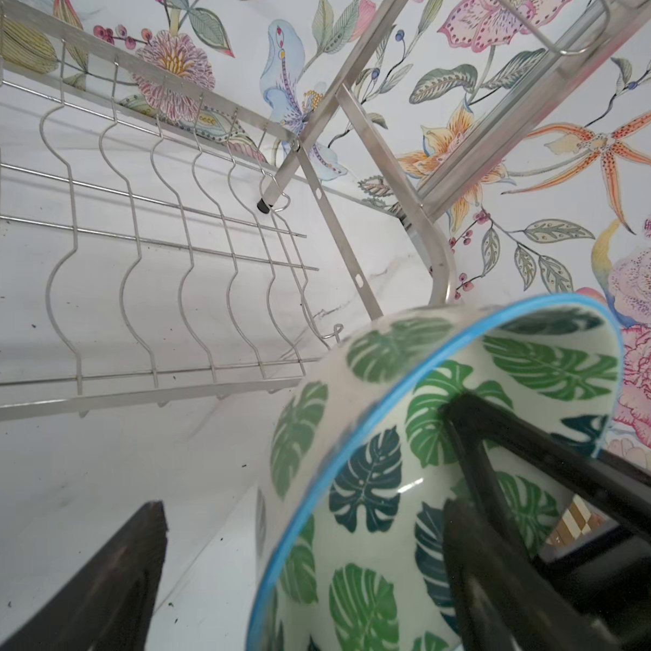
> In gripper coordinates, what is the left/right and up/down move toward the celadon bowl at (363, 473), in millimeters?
Right by 23 mm / down by 25 mm.
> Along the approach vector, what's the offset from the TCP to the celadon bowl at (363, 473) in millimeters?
Approx. 39 mm.
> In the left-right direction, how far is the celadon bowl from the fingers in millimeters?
Right by 23 mm.
